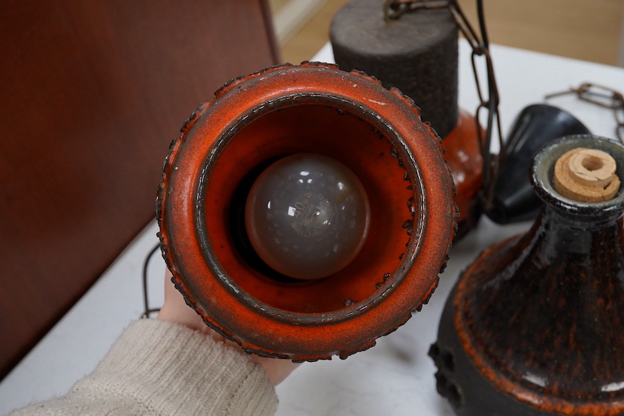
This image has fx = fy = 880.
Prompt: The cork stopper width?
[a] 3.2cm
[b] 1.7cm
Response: [a]

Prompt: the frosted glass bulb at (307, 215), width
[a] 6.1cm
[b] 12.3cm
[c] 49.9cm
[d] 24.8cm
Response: [a]

